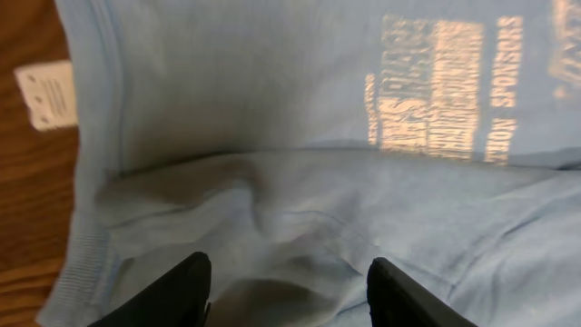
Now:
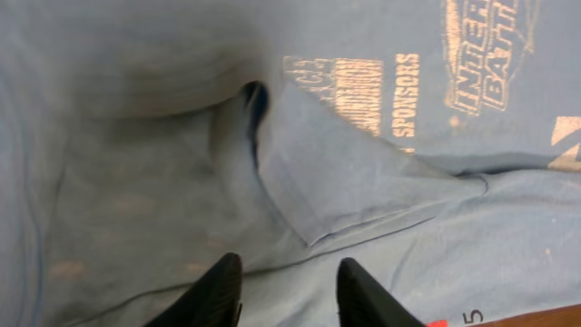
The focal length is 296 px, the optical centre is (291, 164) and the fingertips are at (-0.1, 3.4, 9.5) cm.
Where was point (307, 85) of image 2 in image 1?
[405, 48]
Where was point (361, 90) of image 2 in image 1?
[460, 54]
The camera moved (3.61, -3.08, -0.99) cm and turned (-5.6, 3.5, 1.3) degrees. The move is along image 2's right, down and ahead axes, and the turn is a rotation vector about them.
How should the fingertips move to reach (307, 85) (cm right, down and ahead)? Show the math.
Same point in image 1: (405, 48)
Lens distortion: small
Corrected for the turn = (405, 48) rotated by (5.6, -3.5, -1.3) degrees = (386, 14)
Shift in x = 386 − 307 = 79 px
Pixels from centre = 386 − 291 = 95 px
Depth = (focal length × move right − pixels from centre × move ahead) ÷ shift = (296 × 3.61 − 95 × (-0.99)) ÷ 79 = (1068.56 − (-94.05)) ÷ 79 = 1162.61 ÷ 79 = 14.7 cm
Right of the camera = (x − centre x) × depth ÷ focal length = (307 − 291) × 14.7 ÷ 296 = 0.8 cm
Down from the camera = (y − centre y) × depth ÷ focal length = (85 − 164) × 14.7 ÷ 296 = -3.9 cm
From the fingertips = (right, down, depth) − fingertips = (0.8, -3.9, 14.7) − (-0.1, 3.4, 9.5) = (0.9, -7.3, 5.2) cm
Between the fingers? no
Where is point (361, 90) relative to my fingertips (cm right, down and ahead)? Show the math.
Same point in image 1: (460, 54)
Lens distortion: small
Corrected for the turn = (460, 54) rotated by (5.6, -3.5, -1.3) degrees = (440, 20)
Shift in x = 440 − 361 = 79 px
Pixels from centre = 440 − 291 = 149 px
Depth = (focal length × move right − pixels from centre × move ahead) ÷ shift = (296 × 3.61 − 149 × (-0.99)) ÷ 79 = (1068.56 − (-147.51)) ÷ 79 = 1216.07 ÷ 79 = 15.4 cm
Right of the camera = (x − centre x) × depth ÷ focal length = (361 − 291) × 15.4 ÷ 296 = 3.6 cm
Down from the camera = (y − centre y) × depth ÷ focal length = (90 − 164) × 15.4 ÷ 296 = -3.9 cm
From the fingertips = (right, down, depth) − fingertips = (3.6, -3.9, 15.4) − (-0.1, 3.4, 9.5) = (3.7, -7.3, 5.9) cm
Between the fingers? no
